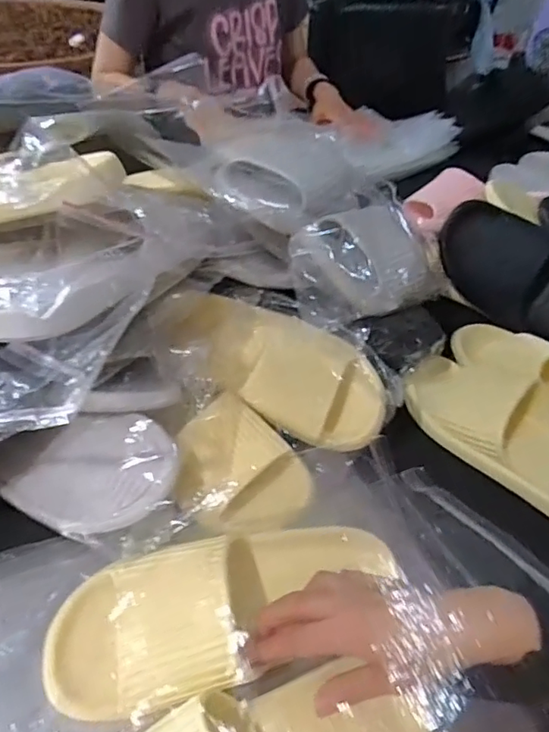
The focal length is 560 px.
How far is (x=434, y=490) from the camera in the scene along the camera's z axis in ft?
1.51

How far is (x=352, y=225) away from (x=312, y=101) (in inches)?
36.29

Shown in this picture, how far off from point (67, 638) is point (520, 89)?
4.523ft

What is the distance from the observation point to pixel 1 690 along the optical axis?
0.37m

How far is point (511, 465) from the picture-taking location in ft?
1.80

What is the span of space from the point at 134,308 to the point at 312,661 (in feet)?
0.91

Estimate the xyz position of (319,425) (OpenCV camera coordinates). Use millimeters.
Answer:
(41, 54, 511)

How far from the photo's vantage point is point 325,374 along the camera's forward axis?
0.51m

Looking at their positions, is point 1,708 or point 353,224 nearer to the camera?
point 1,708

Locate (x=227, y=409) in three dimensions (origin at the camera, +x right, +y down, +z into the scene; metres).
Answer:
(-0.042, 0.039, 0.497)

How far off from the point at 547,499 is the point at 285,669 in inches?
12.10

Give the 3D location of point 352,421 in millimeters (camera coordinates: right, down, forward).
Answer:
(74, 53, 534)

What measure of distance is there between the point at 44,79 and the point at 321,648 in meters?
0.52

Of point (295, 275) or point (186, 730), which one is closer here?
point (186, 730)

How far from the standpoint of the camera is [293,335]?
517mm

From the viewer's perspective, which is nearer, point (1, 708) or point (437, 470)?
point (1, 708)

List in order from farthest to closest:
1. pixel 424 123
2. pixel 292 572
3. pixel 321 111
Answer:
pixel 321 111 → pixel 424 123 → pixel 292 572

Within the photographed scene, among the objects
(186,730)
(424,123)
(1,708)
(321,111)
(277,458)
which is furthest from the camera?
(321,111)

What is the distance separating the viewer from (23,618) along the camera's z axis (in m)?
0.41

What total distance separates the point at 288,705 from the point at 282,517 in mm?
145

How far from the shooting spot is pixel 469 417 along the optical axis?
57.6cm

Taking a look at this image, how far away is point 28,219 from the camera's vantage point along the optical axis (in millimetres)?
464

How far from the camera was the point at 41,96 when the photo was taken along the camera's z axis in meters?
0.51
